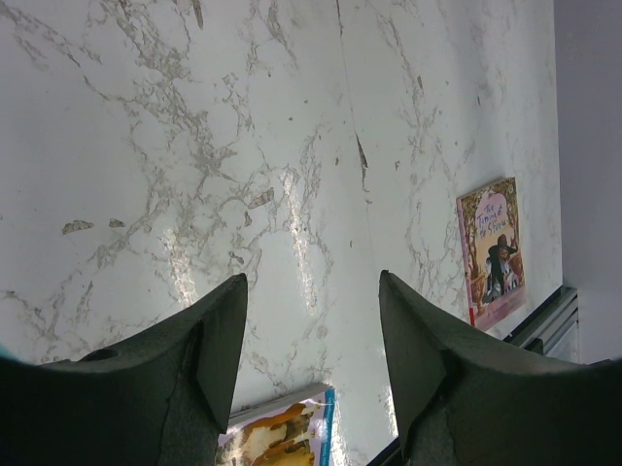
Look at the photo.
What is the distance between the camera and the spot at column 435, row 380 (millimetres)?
I'd say 78 mm.
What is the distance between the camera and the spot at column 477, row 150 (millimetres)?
I'd say 502 mm.
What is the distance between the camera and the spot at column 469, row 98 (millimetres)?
I'd say 483 mm.
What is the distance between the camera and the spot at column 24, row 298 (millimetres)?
I'd say 207 mm.
